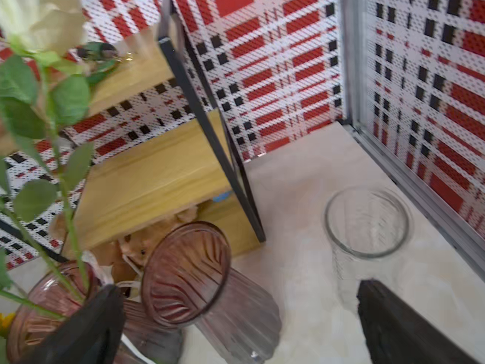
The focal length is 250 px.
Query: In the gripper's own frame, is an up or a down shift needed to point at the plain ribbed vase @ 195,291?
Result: Move the gripper down.
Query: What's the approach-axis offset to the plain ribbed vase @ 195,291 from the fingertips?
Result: About 13 centimetres along the axis.
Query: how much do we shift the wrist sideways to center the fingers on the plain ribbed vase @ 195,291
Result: It's 5 centimetres to the left.
